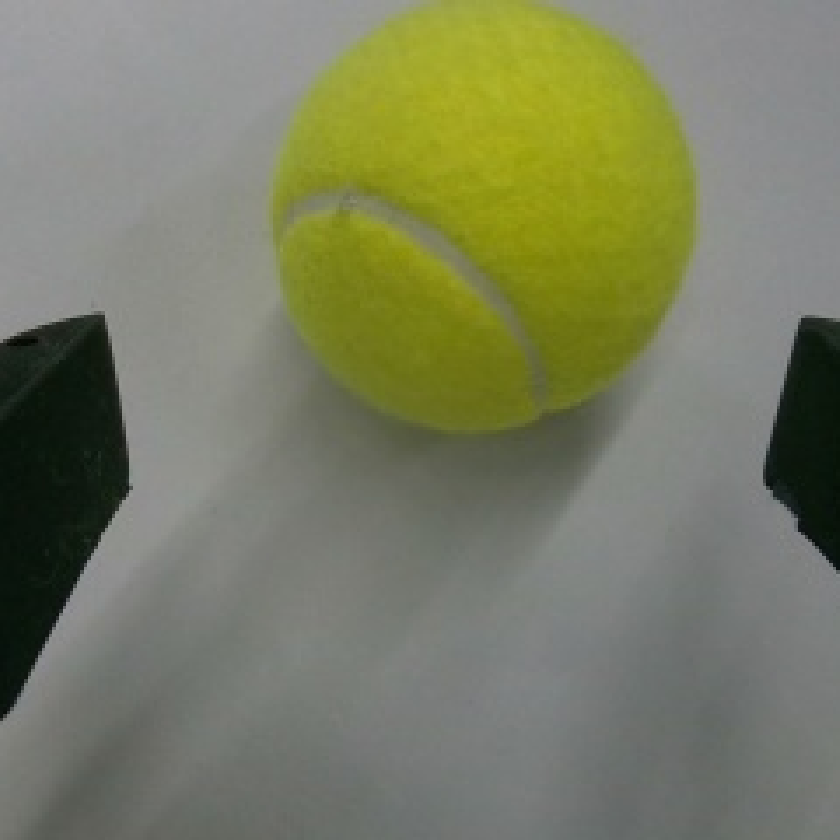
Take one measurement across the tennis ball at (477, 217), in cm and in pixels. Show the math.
True span: about 6.1 cm
Opposite edges: (274, 217), (694, 217)
Span in the image = 694 - 274 = 420 px
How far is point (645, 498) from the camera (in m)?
0.146
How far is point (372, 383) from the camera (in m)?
0.118
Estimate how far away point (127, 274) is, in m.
0.152
